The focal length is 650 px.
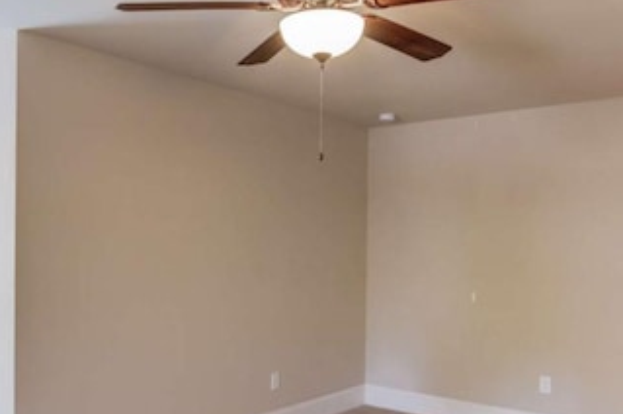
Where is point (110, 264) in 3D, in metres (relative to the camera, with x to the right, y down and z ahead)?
(-1.13, 0.33, 3.57)

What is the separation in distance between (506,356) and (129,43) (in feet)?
11.5

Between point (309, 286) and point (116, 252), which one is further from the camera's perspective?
point (309, 286)

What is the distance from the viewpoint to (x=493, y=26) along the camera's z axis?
124 inches

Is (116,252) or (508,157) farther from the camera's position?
(508,157)

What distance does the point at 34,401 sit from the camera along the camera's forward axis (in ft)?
10.4

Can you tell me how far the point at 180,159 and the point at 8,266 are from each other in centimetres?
126

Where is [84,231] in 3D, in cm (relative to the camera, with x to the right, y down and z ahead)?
(-123, 13, 345)

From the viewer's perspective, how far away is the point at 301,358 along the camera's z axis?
4946 millimetres

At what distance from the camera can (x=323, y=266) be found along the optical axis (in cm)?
523

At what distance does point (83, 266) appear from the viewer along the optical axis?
3430mm

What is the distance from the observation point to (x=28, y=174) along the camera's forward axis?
3.20m

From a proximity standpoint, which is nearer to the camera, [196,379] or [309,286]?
[196,379]

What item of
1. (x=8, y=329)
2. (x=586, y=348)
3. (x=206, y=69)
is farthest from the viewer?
(x=586, y=348)

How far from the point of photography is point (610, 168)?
465 centimetres

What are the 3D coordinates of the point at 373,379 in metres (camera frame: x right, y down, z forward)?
(0.54, 1.51, 5.62)

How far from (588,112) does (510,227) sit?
0.97m

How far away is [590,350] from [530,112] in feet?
5.82

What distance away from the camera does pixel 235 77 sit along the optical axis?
13.4ft

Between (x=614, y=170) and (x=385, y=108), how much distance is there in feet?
5.35

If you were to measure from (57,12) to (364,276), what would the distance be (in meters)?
3.52

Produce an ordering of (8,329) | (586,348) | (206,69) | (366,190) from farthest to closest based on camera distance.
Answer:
(366,190) > (586,348) > (206,69) > (8,329)

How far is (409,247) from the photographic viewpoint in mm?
5536
